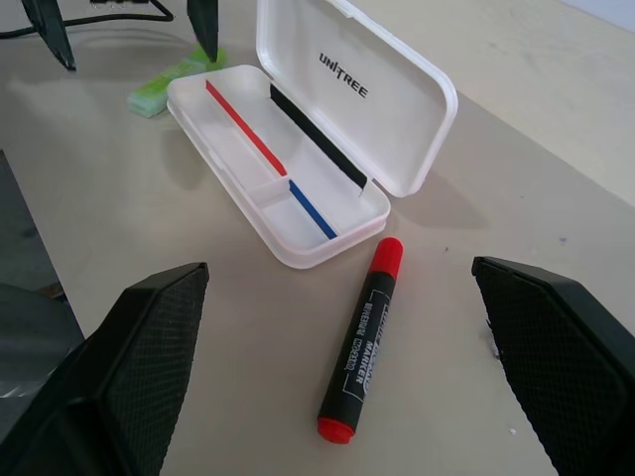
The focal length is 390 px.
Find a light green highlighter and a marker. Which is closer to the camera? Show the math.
Light green highlighter: pixel (149, 99), depth ≈ 31.2 cm
Marker: pixel (340, 411), depth ≈ 17.8 cm
Comparison: 17.8 < 31.2
Closer: marker
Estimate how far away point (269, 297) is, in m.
0.231
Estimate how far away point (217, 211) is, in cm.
26.5
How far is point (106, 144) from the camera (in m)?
0.291
